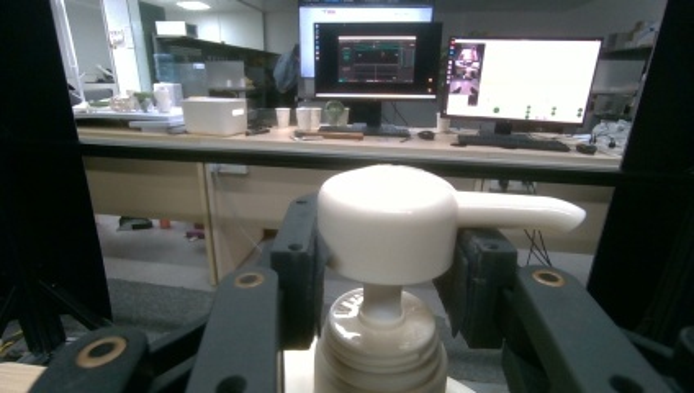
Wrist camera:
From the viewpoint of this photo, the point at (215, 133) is 150.5 centimeters away.
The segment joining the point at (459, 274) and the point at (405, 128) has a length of 177.3 centimeters.
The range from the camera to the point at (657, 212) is 97.5 centimeters.
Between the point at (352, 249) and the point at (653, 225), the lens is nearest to the point at (352, 249).
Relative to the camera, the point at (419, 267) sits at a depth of 8.0 centimeters.
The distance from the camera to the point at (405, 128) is 179.8 centimeters.
